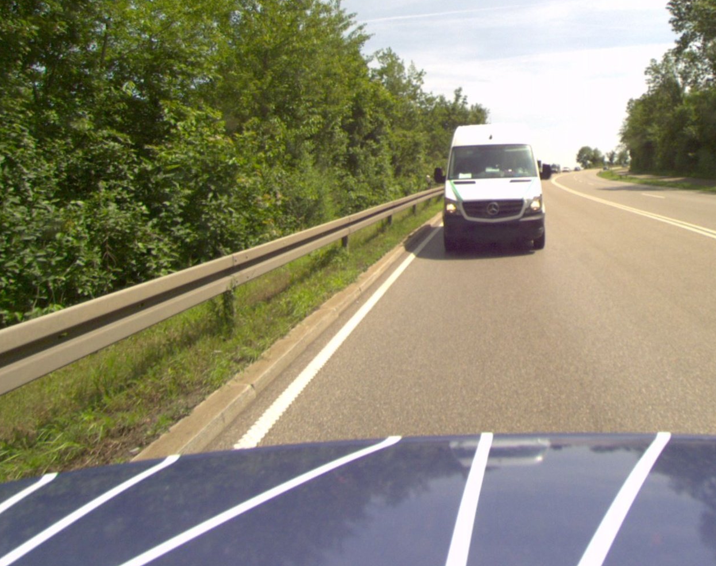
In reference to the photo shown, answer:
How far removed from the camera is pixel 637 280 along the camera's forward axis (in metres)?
6.97

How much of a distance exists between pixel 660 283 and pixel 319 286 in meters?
4.79

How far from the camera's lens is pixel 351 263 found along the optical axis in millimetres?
8938

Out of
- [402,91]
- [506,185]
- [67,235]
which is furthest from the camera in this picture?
[402,91]

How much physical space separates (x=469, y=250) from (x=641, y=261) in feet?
11.5

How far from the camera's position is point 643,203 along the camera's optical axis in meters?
19.6

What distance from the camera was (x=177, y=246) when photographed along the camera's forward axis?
840cm

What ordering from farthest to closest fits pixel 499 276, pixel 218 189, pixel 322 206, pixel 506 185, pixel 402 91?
pixel 402 91
pixel 322 206
pixel 506 185
pixel 218 189
pixel 499 276

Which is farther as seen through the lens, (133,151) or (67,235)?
(133,151)

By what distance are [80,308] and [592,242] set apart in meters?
8.72

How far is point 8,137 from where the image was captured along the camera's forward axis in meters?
6.25

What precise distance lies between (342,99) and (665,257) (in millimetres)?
12847

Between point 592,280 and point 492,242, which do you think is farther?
point 492,242

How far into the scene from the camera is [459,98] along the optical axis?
52.7 m

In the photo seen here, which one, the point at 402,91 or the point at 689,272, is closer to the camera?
the point at 689,272

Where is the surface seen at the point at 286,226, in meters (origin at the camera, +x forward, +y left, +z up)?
(12.22, 1.44, 1.28)

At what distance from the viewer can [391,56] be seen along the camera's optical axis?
3548cm

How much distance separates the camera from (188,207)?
345 inches

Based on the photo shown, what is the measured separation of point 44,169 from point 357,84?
44.2ft

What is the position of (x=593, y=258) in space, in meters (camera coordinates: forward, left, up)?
(8.78, -4.19, 0.34)

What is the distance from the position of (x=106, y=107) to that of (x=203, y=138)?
194cm

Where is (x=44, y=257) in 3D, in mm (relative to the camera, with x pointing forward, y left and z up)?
(6698, 3221, 366)

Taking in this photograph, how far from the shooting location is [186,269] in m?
8.64
